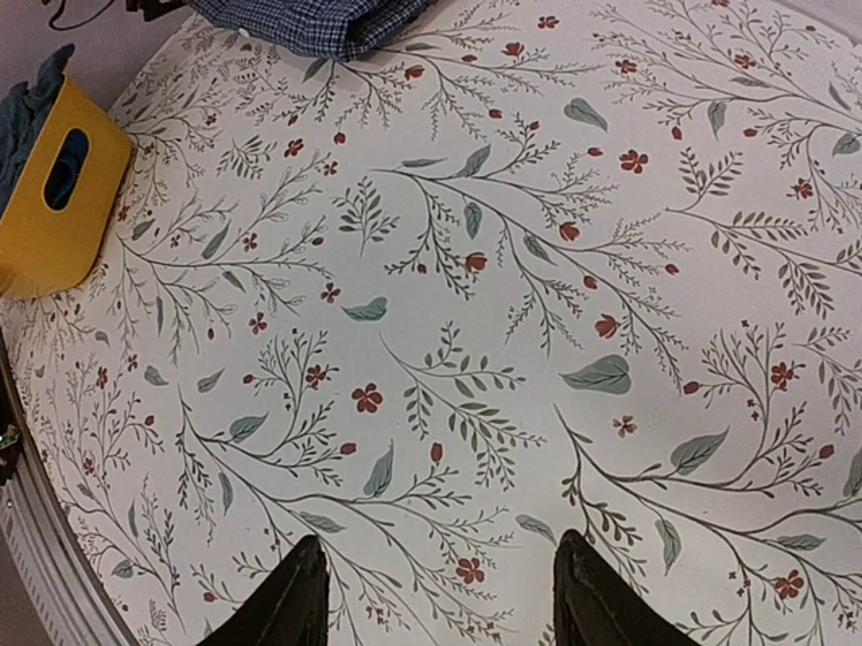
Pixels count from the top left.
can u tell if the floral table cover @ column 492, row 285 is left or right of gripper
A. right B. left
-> A
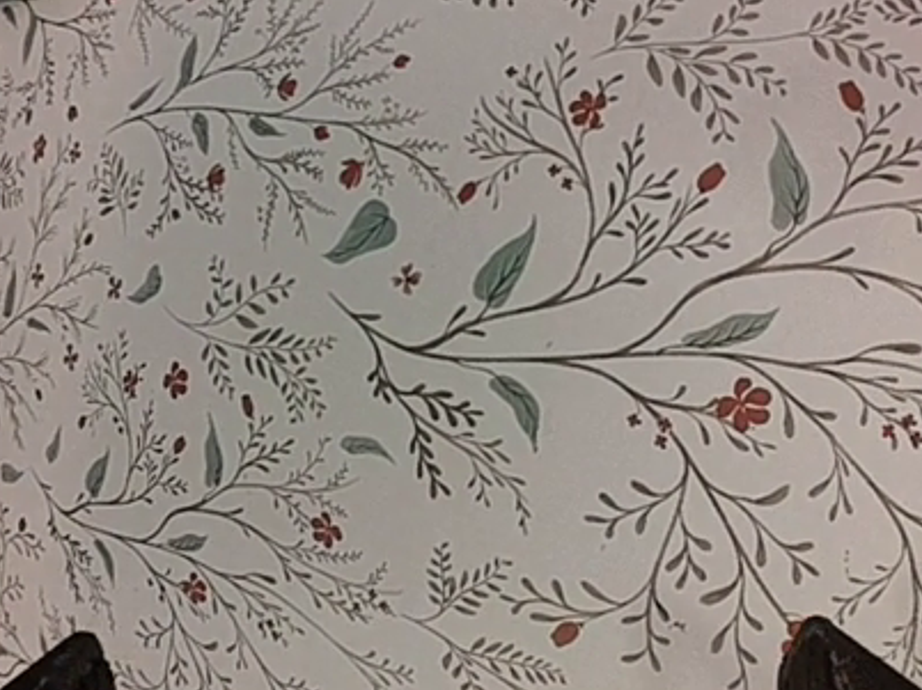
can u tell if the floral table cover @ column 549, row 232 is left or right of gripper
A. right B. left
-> A
